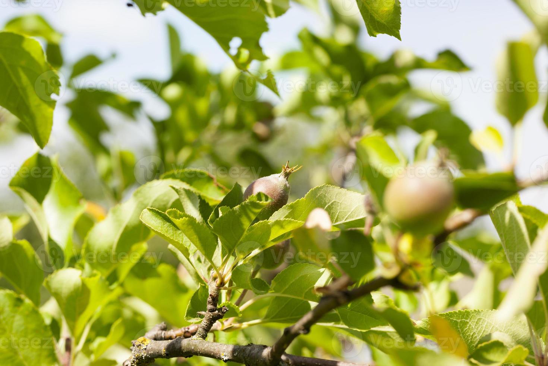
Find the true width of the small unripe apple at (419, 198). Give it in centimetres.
2.5 cm
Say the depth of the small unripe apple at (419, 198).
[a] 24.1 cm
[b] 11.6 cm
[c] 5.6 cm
a
